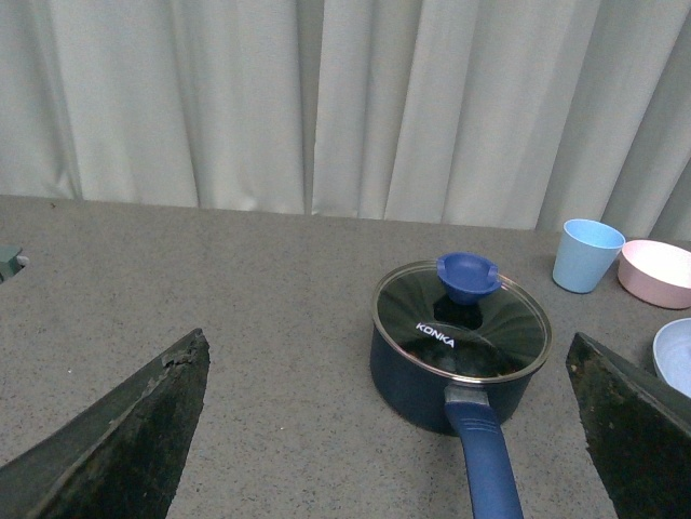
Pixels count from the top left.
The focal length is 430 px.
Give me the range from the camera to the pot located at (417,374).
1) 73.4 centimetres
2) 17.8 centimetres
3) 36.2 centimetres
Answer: 3)
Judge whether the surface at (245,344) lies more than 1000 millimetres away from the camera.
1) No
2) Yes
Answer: 1)
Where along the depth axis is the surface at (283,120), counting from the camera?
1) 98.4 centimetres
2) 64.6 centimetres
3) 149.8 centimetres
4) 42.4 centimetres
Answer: 2)
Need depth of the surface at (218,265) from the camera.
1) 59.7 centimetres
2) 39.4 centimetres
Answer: 1)
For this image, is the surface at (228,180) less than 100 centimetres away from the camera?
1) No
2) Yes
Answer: 2)
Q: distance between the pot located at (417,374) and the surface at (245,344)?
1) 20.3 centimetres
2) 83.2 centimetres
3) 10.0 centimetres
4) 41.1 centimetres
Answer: 1)
